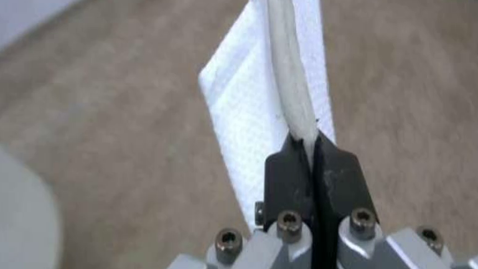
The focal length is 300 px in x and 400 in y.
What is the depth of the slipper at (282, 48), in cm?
12.9
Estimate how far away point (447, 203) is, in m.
0.586
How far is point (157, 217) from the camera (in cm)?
53.8
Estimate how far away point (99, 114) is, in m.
0.650
